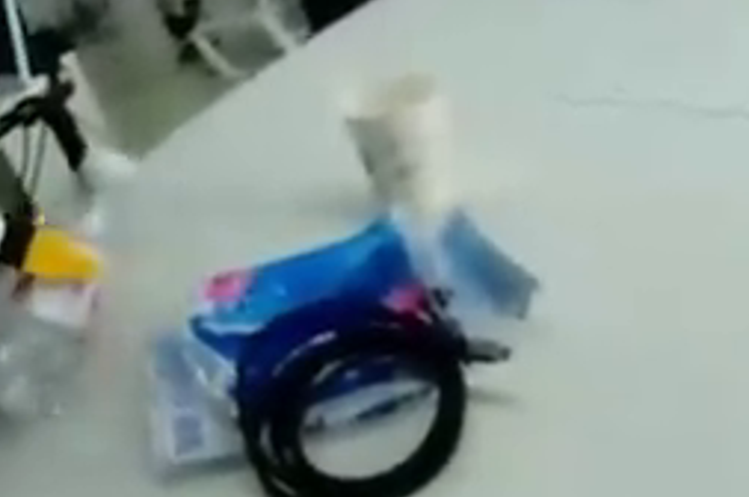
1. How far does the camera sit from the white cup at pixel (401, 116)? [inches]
roughly 15 in
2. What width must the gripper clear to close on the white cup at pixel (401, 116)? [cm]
roughly 6 cm
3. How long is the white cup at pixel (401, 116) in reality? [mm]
roughly 101 mm
